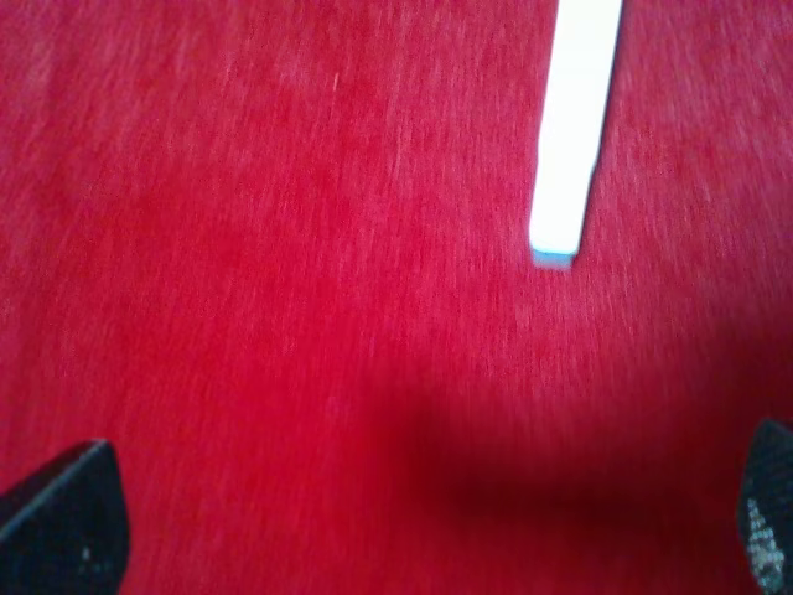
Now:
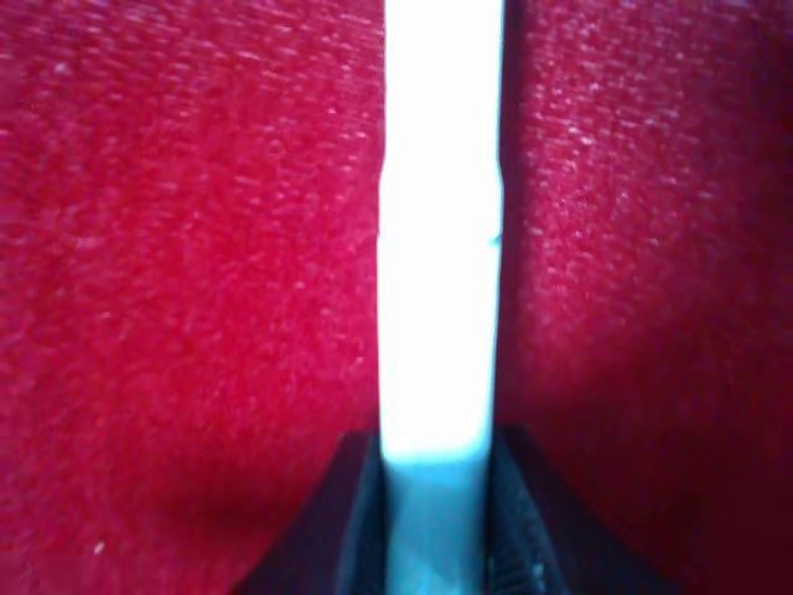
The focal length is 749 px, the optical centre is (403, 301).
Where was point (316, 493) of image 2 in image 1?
on the gripper
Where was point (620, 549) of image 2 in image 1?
on the gripper
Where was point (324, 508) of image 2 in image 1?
on the gripper
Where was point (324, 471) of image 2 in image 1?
on the gripper
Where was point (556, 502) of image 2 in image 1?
on the gripper
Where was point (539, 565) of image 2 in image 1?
on the gripper
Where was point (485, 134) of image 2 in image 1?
out of view
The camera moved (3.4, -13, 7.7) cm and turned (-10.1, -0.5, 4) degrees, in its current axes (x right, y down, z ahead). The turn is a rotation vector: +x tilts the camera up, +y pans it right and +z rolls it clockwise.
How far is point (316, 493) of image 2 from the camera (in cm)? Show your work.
In image 1: it moves with the camera, so can't triangulate
Depth by eye ≈ 10.0 cm
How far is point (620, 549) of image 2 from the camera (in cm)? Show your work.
In image 1: it moves with the camera, so can't triangulate
Depth by eye ≈ 8.6 cm
